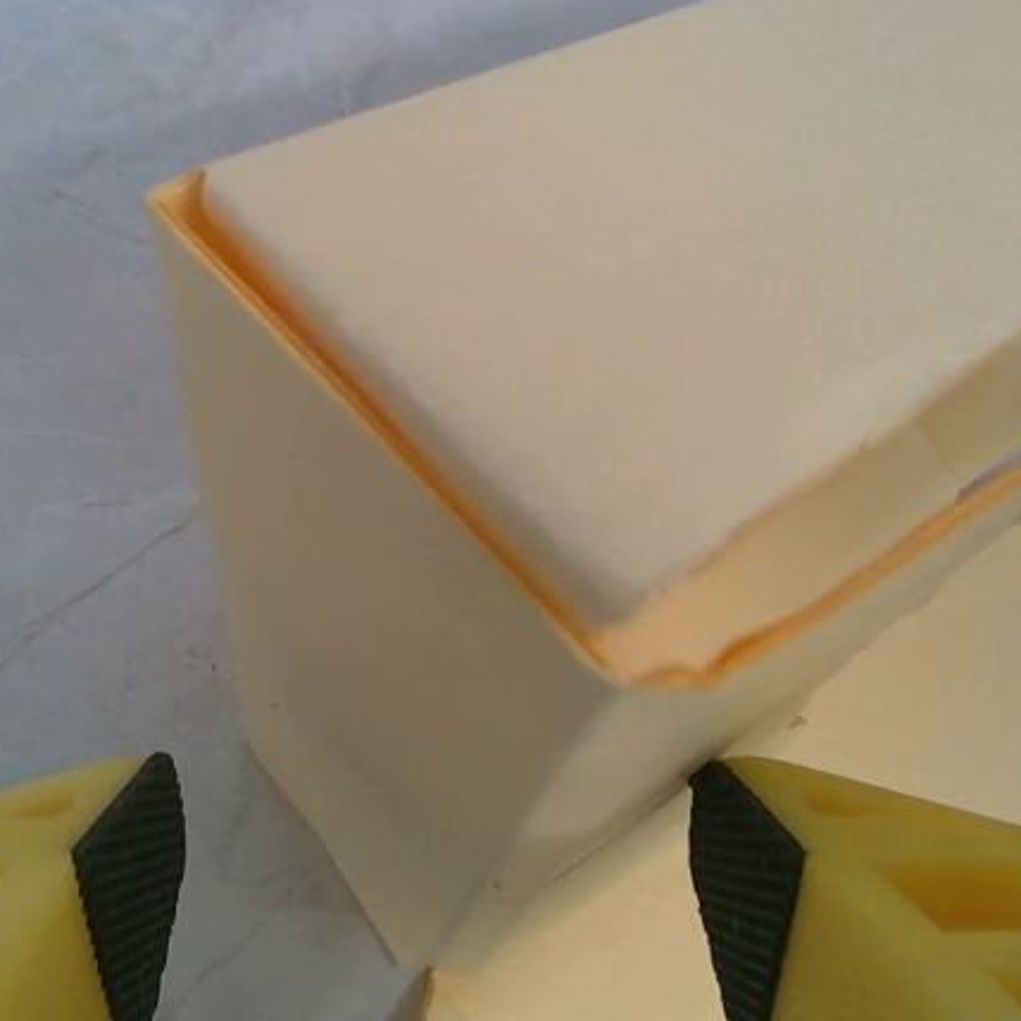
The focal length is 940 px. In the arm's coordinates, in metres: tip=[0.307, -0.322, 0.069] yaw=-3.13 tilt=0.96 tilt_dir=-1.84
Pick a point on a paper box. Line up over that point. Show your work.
Paper box: pixel (539, 403)
Where the gripper would land: (371, 822)
Offset right in the image ≈ -0.012 m, ignoring height (the point only appears right of the landing spot because of the viewpoint)
Offset up in the image ≈ 0.019 m
Image right, in the arm's axes = (cos(yaw), sin(yaw)) = (cos(-3.13), sin(-3.13)) = (-1.000, -0.012)
Image up, in the arm's axes = (-sin(yaw), cos(yaw)) = (0.012, -1.000)
Move = offset right * image right + offset up * image up = -0.012 * (-1.000, -0.012) + 0.019 * (0.012, -1.000) = (0.012, -0.019) m
New position = tip + move = (0.307, -0.322) + (0.012, -0.019) = (0.319, -0.341) m
Distance to move = sqrt(0.012^2 + (-0.019)^2) = 0.022 m
Lined up already (within 0.02 m)? 0.022 >= 0.02, so no
